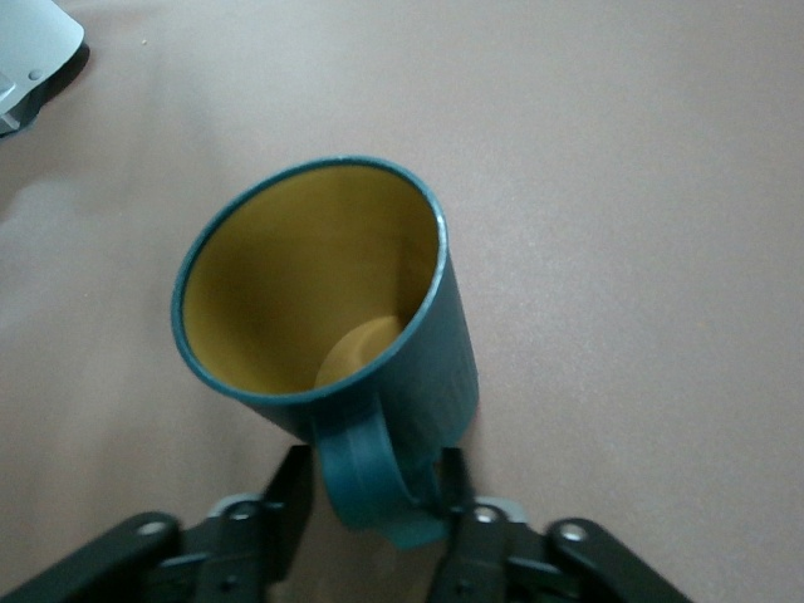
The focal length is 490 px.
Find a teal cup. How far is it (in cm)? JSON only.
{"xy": [317, 310], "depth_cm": 20.6}
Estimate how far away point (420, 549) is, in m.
0.18
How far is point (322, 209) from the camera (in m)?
0.17
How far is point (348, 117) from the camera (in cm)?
32.7
